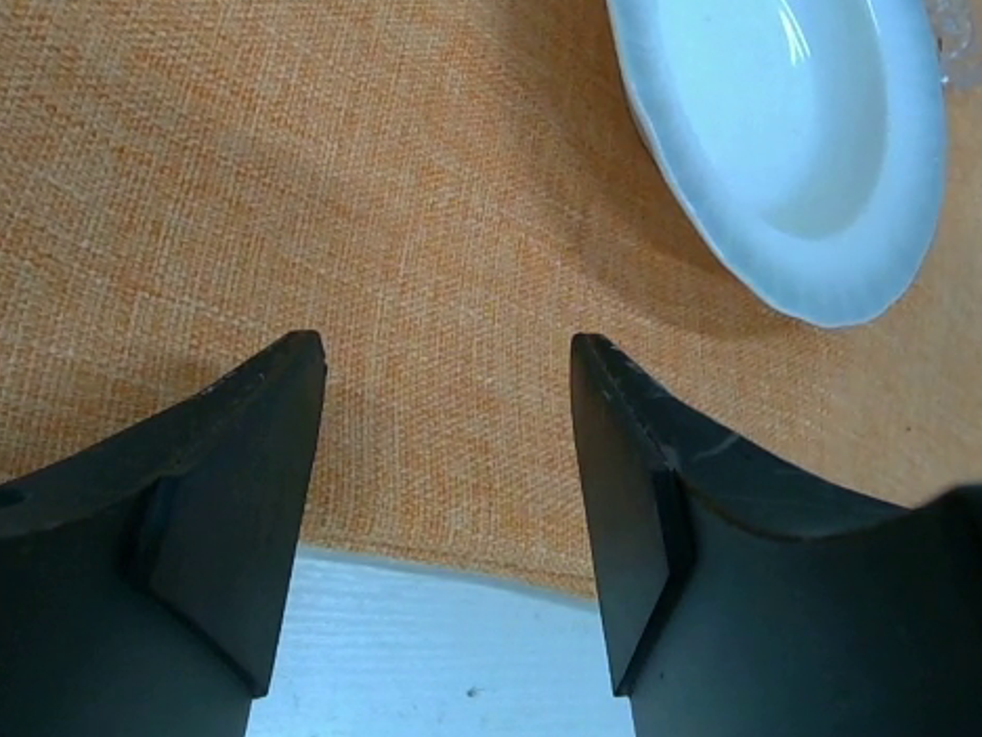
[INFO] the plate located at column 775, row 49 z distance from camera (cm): 30
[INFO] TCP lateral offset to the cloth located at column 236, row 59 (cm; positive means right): -5
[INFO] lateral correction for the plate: right
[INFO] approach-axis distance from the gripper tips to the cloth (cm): 7
